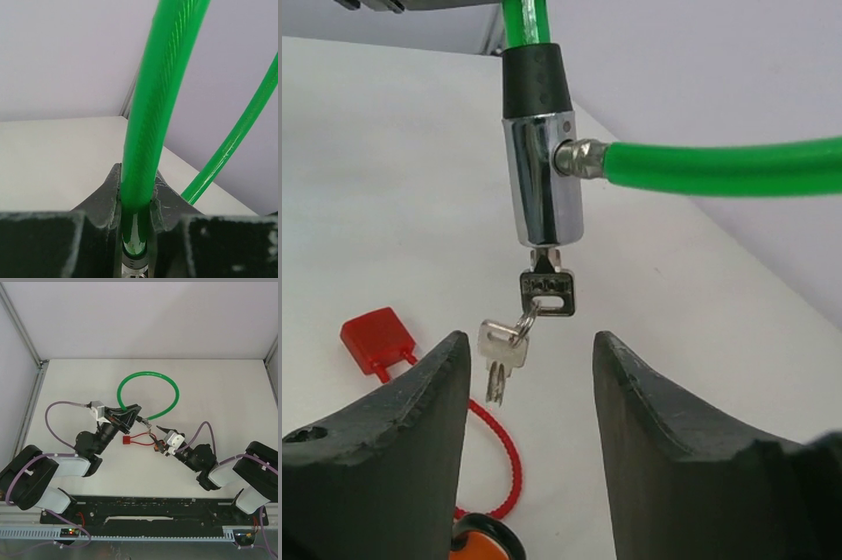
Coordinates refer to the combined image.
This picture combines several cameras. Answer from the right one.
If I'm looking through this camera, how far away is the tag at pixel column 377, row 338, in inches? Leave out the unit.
12
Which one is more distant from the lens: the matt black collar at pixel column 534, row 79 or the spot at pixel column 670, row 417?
matt black collar at pixel column 534, row 79
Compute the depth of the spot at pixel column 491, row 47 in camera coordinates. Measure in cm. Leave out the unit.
82
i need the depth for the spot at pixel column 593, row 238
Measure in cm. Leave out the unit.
50
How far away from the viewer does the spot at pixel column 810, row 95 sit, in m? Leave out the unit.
0.56
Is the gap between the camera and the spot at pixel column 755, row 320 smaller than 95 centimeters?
Yes.
